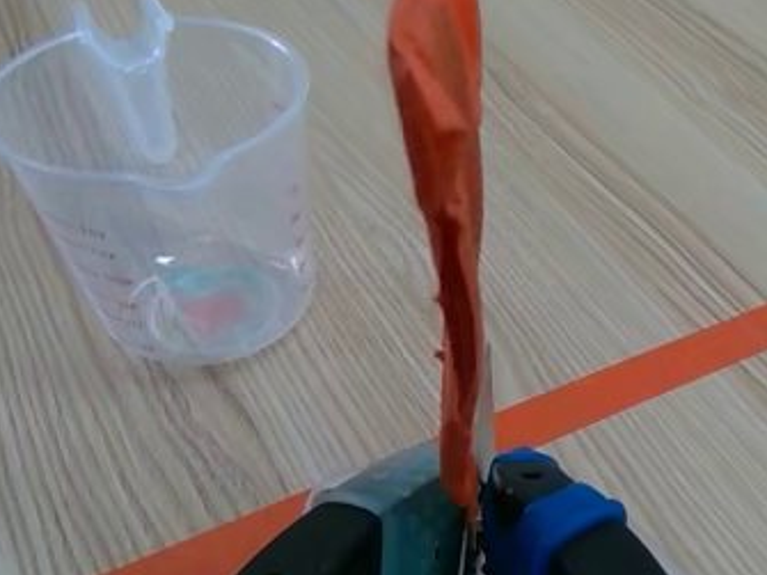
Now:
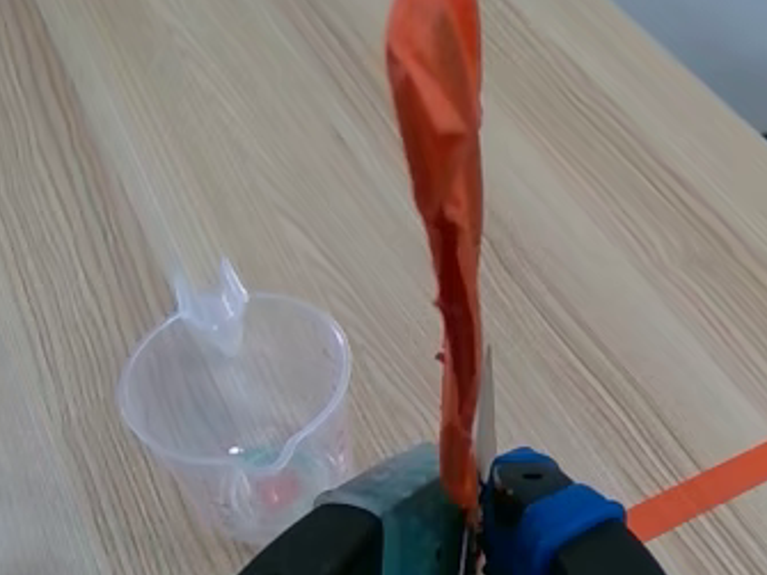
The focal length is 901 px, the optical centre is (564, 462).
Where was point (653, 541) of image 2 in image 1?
[712, 374]
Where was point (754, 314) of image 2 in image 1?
out of view
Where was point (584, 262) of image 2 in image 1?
[605, 92]
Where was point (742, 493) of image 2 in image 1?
out of view
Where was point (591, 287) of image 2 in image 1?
[615, 116]
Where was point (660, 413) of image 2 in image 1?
[709, 240]
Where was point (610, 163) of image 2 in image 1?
[630, 5]
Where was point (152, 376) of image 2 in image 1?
[31, 102]
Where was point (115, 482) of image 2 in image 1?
out of view
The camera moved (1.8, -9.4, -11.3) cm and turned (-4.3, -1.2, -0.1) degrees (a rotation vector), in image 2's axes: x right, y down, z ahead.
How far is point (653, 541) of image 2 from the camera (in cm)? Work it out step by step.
Match in image 1: (712, 374)
Lens distortion: small
Without the rotation = (712, 374) rotated by (4.3, 1.2, 0.1) degrees = (733, 305)
Parallax in y = 305 − 541 = -236 px
Pixels from centre = 305 − 462 = -157 px
Depth = (focal length × move down − pixels from centre × move ahead) / parallax = (901 × (-9.4) − (-157) × (-11.3)) / (-236) = (-8469.4 − 1774.1) / (-236) = -10243.5 / (-236) = 43.4 cm
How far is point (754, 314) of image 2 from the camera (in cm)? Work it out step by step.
Match in image 1: out of view, so can't triangulate
Depth by eye ≈ 51.8 cm
